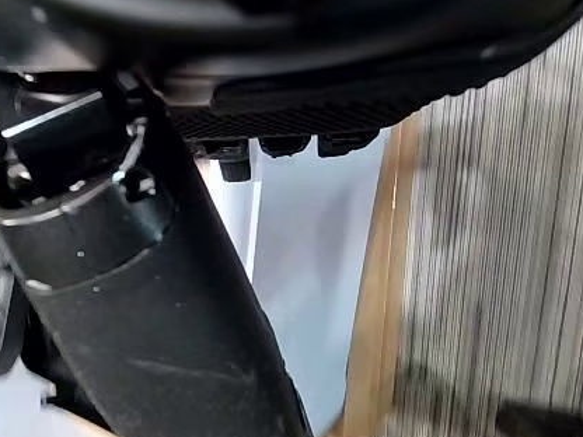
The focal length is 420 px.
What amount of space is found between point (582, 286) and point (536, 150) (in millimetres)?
175

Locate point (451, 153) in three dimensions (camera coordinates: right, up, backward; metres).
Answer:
(0.216, 0.088, -0.628)

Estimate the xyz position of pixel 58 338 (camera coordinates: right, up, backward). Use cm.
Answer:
(-3.3, -1.7, -5.5)

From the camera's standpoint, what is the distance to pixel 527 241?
0.591 meters

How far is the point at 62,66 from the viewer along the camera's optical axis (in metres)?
0.050

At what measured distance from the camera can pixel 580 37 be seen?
55.4 centimetres

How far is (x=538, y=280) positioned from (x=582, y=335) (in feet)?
0.260

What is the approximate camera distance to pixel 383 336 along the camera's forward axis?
61.9 centimetres

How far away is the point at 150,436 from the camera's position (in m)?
0.063

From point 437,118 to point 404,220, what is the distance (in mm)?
147

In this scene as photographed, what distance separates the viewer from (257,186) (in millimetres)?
232

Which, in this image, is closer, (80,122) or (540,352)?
(80,122)

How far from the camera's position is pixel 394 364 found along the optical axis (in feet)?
2.214

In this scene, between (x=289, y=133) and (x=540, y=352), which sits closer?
(x=289, y=133)

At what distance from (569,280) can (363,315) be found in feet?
0.825

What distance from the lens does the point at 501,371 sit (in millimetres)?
611

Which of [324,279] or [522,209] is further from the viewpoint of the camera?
[522,209]
